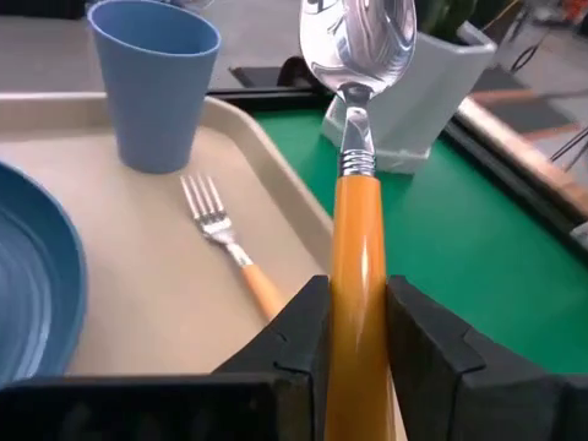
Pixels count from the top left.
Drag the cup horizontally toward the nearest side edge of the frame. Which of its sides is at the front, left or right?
Left.

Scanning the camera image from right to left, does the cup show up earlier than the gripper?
No.

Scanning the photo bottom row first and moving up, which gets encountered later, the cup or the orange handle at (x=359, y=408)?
The cup.

